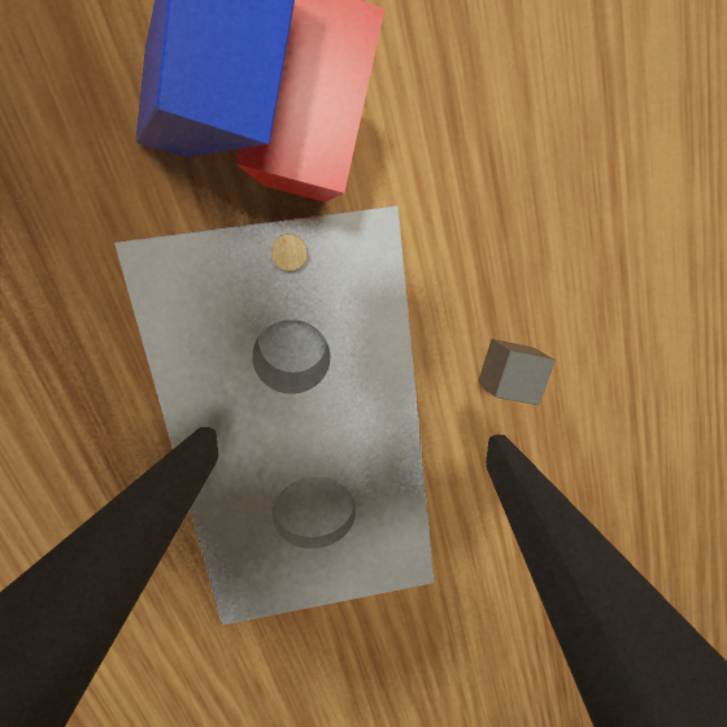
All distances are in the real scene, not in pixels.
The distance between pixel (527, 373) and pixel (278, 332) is 138 mm.
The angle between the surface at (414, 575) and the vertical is 90 deg.
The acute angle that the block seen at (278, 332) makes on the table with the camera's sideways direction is 83 deg.
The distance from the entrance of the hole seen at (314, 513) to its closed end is 10 mm.
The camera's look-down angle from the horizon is 71 deg.
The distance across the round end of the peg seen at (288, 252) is 15 mm.
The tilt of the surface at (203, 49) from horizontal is 19 deg.
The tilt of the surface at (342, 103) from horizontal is 0 deg.
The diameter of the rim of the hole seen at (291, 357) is 37 mm.
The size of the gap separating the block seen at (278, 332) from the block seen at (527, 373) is 45 mm.
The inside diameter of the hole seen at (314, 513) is 45 mm.
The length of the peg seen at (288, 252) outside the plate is 11 mm.
